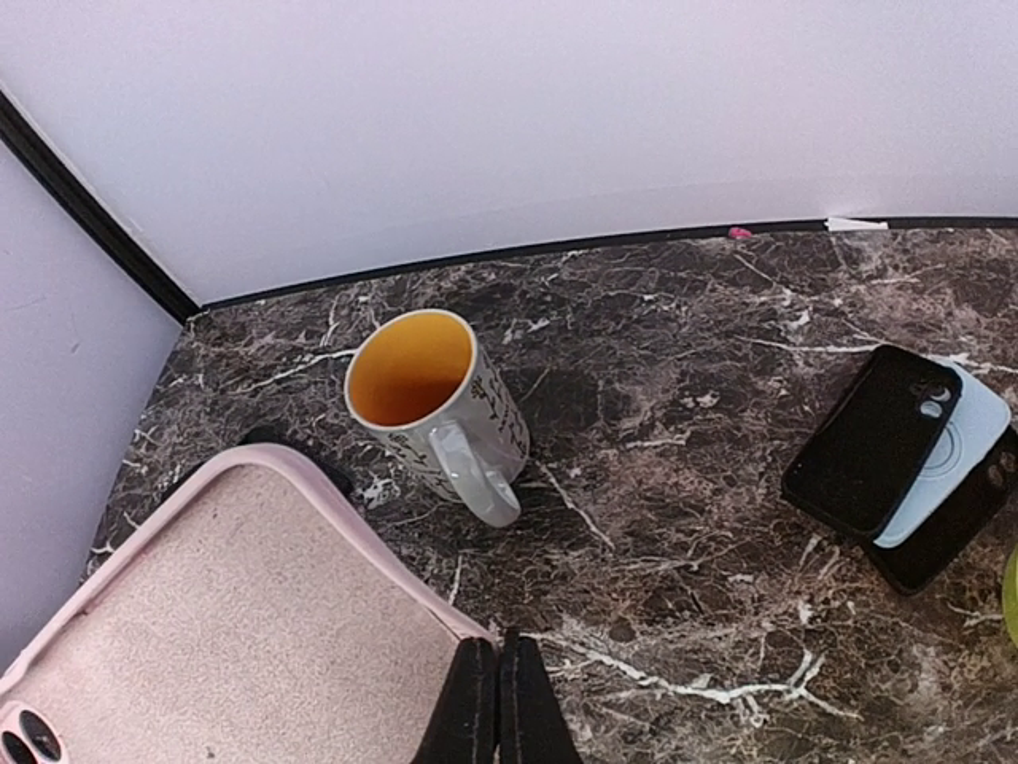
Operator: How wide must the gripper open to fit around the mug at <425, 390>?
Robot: Roughly 0.078 m.
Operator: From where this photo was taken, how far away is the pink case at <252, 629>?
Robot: Roughly 0.098 m.
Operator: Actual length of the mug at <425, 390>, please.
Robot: Roughly 0.137 m.
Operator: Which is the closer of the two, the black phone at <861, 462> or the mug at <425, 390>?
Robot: The black phone.
